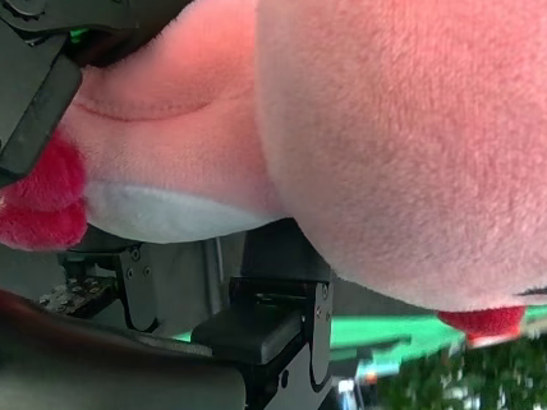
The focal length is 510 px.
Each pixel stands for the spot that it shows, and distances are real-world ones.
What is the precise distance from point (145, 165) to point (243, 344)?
43mm

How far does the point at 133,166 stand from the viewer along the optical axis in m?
0.10

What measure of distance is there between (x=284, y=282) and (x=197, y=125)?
0.163 feet

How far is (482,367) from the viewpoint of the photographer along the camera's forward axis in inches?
146.50

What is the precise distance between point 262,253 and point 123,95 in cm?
5.4

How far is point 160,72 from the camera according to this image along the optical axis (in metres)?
0.09

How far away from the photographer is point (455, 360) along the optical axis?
12.231 ft

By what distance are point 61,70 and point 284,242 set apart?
0.07m

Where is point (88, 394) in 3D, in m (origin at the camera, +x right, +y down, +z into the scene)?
(-0.023, 0.023, 0.059)

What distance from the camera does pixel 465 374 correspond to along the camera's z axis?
371.1cm

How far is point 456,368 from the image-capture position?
12.195 feet

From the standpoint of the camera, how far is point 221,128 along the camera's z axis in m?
0.10

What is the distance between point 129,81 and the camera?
0.09 m

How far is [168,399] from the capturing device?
6.9cm

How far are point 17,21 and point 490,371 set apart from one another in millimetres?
4198

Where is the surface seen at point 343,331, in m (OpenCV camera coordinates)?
(0.114, 0.208, 0.821)

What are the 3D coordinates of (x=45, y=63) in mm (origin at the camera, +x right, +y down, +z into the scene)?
(-34, -21, 75)
